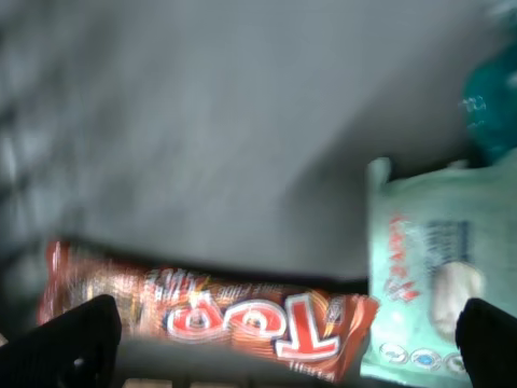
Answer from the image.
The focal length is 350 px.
pixel of the red wrapper - (232,317)
end effector tip to the pale green pack distance - 0.090m.
